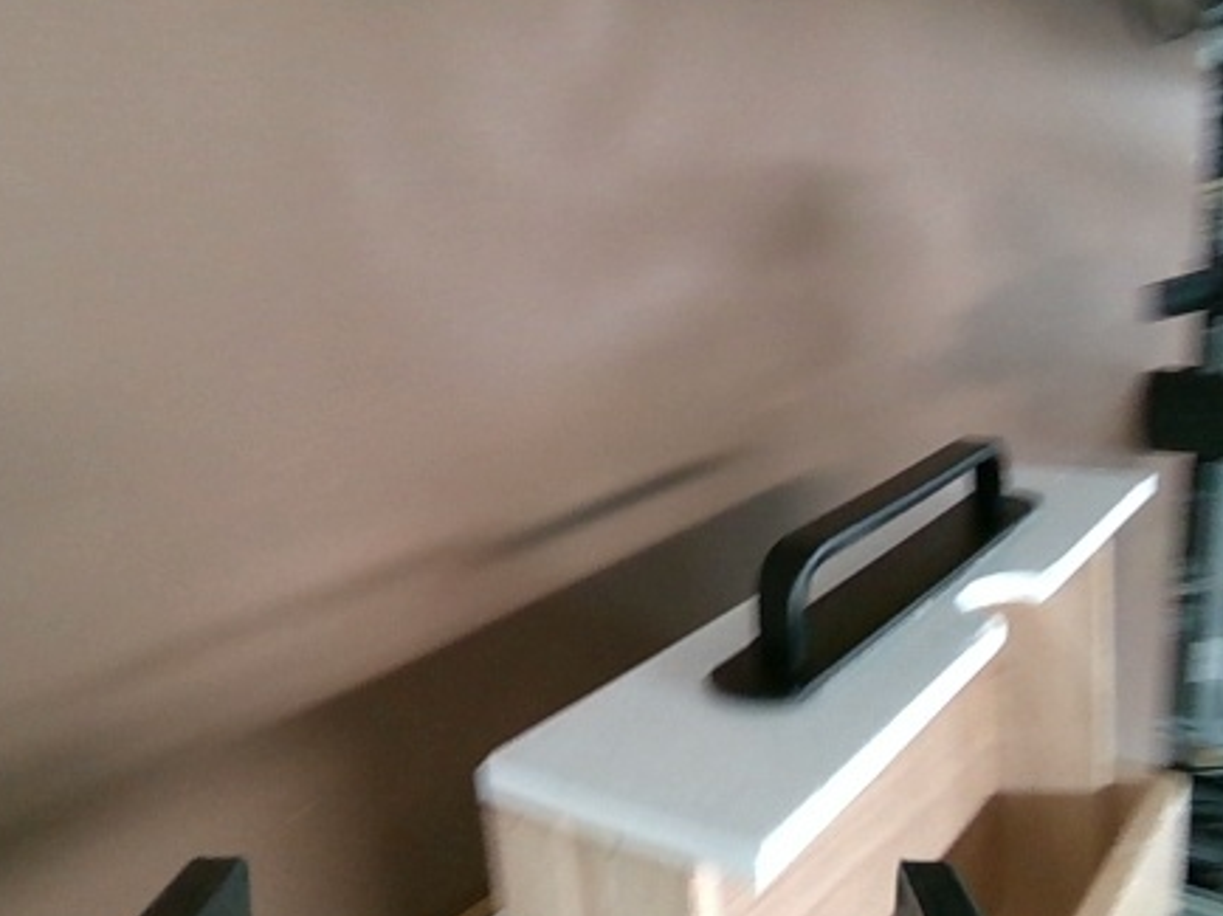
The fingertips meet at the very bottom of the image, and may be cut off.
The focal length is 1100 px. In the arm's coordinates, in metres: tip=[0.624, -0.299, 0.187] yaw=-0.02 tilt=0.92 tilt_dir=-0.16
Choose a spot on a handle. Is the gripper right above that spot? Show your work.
Handle: pixel (784, 596)
Where the gripper would land: (21, 632)
Error right in the picture ≈ 0.148 m
Error up in the picture ≈ -0.003 m
Picture right, in the arm's axes = (cos(yaw), sin(yaw)) = (cos(-0.02), sin(-0.02)) = (1.000, -0.020)
Picture up, in the arm's axes = (-sin(yaw), cos(yaw)) = (0.020, 1.000)
Move = error right × picture right + error up × picture up = 0.148 × (1.000, -0.020) + (-0.003) × (0.020, 1.000) = (0.148, -0.006) m
Target = tip + move = (0.624, -0.299) + (0.148, -0.006) = (0.772, -0.305) m
Distance to move = √(0.148² + (-0.006)²) = 0.148 m
Lined up (within 0.02 m)? 0.148 ≥ 0.02, so no
